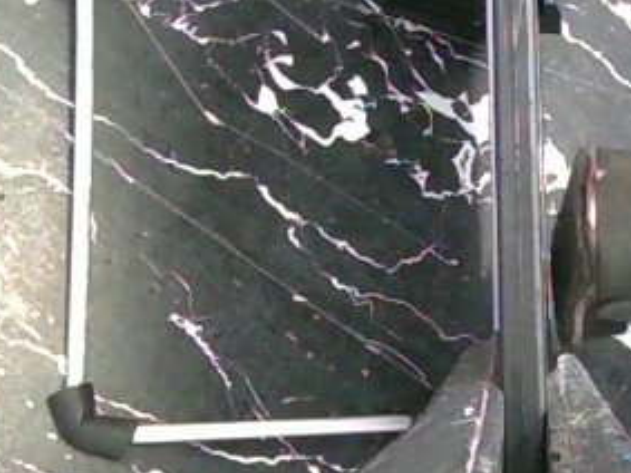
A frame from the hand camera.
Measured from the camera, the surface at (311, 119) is 33.3 centimetres away.
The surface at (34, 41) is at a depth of 30.7 centimetres.
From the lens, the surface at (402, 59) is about 35.2 centimetres away.
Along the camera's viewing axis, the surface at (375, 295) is 32.5 centimetres out.
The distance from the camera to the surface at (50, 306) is 29.0 centimetres.
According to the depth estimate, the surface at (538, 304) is 11.8 centimetres from the camera.
